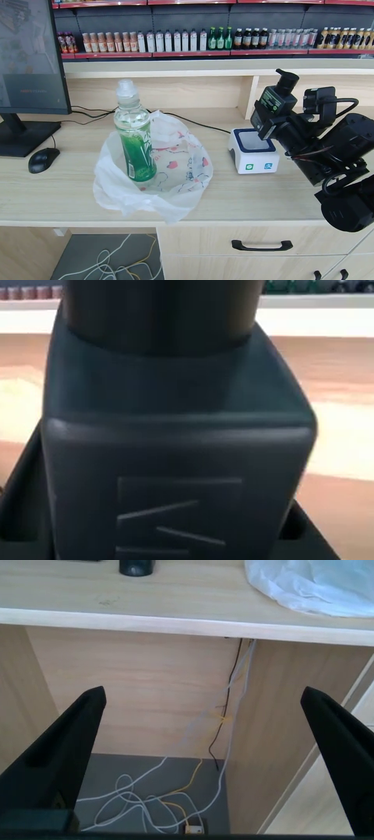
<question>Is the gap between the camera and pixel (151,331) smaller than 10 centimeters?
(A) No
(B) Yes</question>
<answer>(B)</answer>
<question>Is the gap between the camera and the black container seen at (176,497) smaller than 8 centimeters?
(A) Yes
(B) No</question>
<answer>(A)</answer>
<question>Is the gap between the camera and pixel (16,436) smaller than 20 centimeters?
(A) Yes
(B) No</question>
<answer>(B)</answer>
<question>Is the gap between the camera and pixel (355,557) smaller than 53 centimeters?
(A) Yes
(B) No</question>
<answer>(A)</answer>
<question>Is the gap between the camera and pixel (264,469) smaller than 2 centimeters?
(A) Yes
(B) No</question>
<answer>(B)</answer>
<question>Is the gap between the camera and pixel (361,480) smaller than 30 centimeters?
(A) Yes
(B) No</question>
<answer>(B)</answer>
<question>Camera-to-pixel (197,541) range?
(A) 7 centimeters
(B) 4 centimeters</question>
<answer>(A)</answer>
